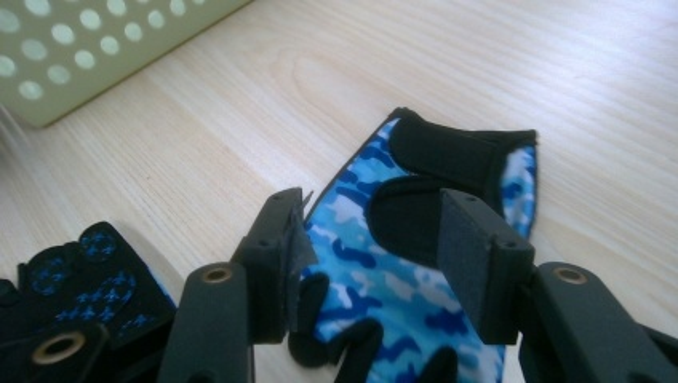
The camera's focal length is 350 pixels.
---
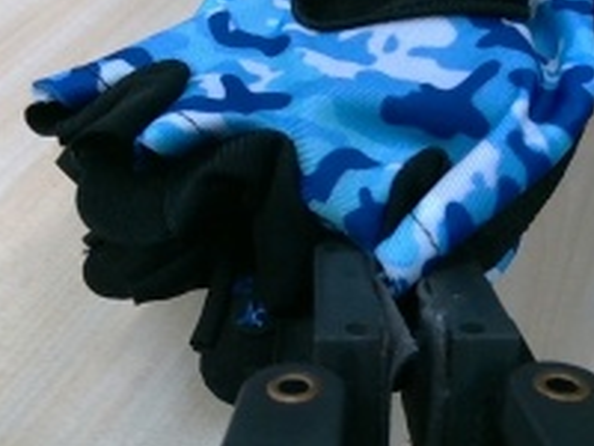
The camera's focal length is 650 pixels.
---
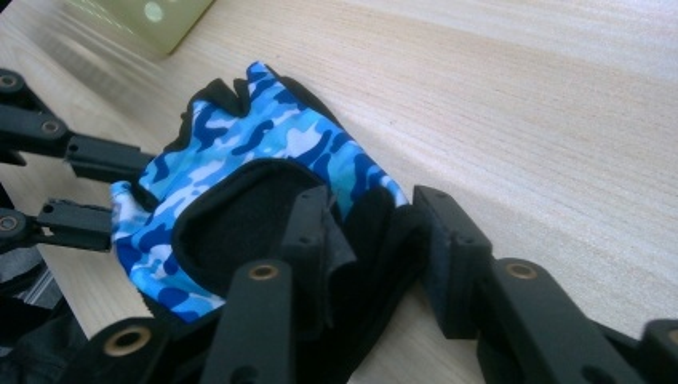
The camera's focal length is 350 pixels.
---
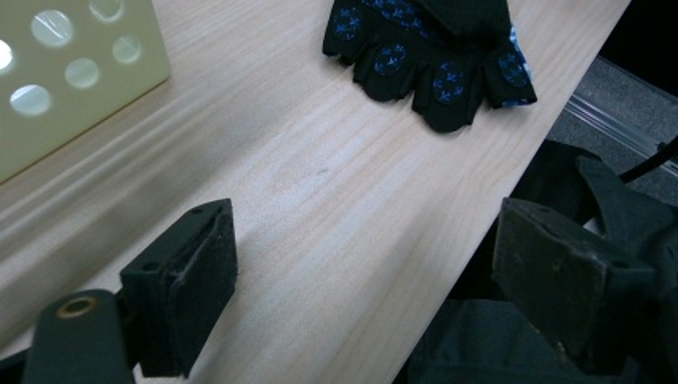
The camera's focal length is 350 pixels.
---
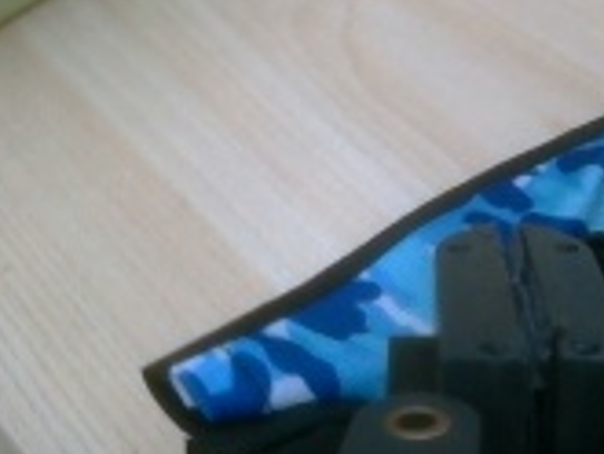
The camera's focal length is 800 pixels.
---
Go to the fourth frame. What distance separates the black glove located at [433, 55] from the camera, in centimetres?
14.9 cm

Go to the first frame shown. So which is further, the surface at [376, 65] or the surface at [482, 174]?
The surface at [376, 65]

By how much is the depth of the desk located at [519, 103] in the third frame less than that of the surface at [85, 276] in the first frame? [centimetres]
2.0 cm

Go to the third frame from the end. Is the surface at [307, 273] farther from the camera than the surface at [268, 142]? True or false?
False

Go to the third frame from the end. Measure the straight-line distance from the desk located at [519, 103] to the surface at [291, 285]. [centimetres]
9.9 cm

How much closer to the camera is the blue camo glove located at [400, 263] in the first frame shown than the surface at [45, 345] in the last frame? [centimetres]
4.3 cm

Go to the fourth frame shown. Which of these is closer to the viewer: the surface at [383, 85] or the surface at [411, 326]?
The surface at [411, 326]

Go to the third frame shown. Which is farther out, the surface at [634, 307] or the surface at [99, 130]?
The surface at [99, 130]

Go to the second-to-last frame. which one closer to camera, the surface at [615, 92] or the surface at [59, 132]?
The surface at [59, 132]

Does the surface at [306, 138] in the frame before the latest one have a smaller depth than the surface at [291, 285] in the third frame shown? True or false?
False

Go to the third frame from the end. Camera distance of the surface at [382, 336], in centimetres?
10.3 cm

